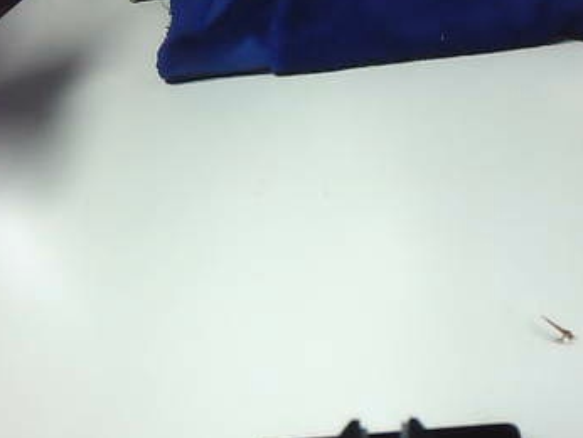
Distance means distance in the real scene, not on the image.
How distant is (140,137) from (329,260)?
123 mm

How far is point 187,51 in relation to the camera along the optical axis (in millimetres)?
359

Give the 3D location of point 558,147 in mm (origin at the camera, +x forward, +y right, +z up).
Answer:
(262, 93, 25)

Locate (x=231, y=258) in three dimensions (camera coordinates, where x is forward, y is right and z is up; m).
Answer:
(0.238, -0.018, -0.012)

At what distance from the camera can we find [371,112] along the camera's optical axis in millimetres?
303

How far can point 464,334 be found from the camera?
0.639 feet

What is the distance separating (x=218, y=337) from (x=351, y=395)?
44 millimetres

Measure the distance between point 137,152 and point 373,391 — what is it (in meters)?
0.162

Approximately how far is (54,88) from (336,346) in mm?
239

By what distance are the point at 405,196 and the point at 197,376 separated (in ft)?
0.307

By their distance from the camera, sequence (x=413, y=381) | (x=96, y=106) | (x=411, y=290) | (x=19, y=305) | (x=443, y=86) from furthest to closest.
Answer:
(x=96, y=106) → (x=443, y=86) → (x=19, y=305) → (x=411, y=290) → (x=413, y=381)

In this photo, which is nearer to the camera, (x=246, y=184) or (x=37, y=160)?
(x=246, y=184)

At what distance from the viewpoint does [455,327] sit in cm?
19.7

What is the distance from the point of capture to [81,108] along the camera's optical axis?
0.354 metres

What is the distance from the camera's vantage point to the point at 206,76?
1.190 feet

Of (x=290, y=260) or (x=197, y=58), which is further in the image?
(x=197, y=58)

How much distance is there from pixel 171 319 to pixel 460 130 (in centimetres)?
13.0

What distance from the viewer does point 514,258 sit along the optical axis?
21.6cm

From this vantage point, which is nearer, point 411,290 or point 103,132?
point 411,290

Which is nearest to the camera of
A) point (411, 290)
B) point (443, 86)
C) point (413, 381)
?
point (413, 381)

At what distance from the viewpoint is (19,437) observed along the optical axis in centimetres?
19.3

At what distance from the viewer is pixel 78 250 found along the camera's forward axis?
0.843ft

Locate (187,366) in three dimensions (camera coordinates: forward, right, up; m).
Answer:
(0.203, -0.027, -0.039)
